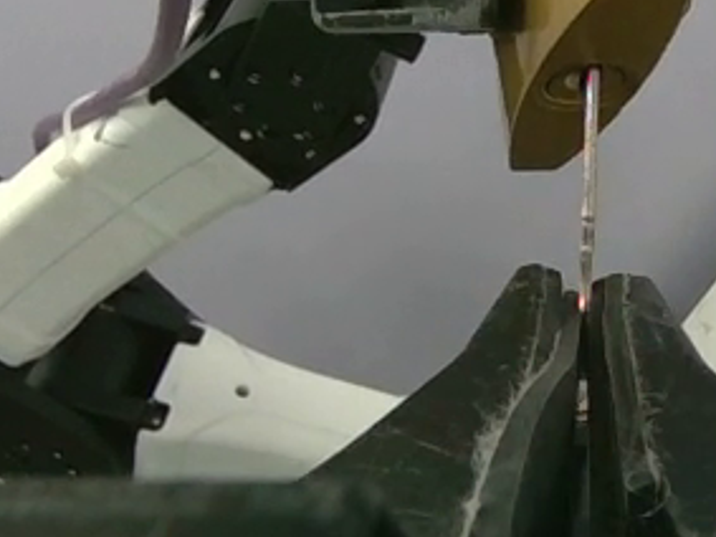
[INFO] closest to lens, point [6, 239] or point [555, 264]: point [6, 239]
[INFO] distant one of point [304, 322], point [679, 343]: point [304, 322]
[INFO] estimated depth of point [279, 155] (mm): 383
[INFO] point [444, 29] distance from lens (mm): 175
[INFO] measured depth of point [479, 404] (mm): 96
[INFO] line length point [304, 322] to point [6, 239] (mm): 407
